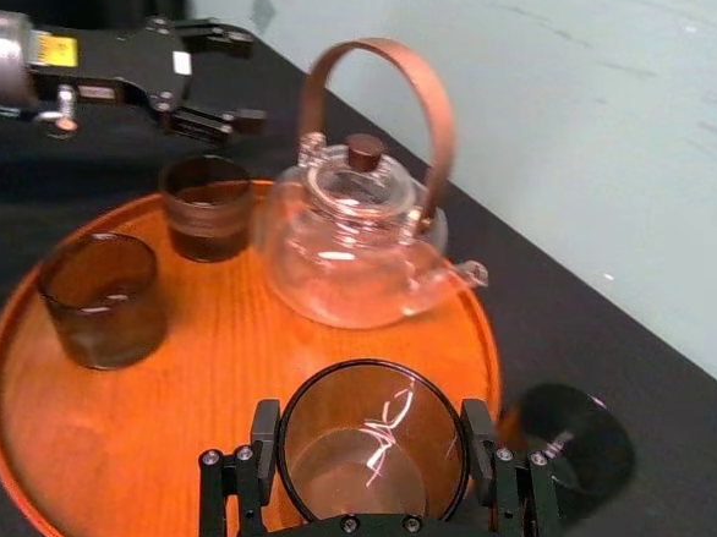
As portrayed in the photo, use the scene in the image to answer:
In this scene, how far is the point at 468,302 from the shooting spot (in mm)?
386

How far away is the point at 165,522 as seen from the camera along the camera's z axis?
0.799 ft

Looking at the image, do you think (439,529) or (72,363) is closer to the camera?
(439,529)

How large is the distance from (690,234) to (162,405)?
0.402 metres

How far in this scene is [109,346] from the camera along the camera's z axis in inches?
11.26

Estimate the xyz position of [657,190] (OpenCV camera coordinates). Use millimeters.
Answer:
(239, -62, 383)

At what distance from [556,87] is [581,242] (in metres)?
0.142

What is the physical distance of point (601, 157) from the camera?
1.350 ft

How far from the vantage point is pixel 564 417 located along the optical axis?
296mm

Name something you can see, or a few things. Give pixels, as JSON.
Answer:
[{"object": "glass", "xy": [373, 459]}]

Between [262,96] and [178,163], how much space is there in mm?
301

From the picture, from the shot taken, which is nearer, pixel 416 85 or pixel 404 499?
pixel 404 499

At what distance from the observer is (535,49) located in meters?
0.432

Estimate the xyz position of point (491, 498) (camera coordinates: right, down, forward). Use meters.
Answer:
(0.042, 0.073, 0.152)

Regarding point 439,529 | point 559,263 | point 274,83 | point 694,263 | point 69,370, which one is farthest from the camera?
point 274,83

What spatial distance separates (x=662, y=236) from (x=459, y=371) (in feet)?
0.676

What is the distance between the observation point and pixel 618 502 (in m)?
0.293

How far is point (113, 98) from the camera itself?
33.1 centimetres
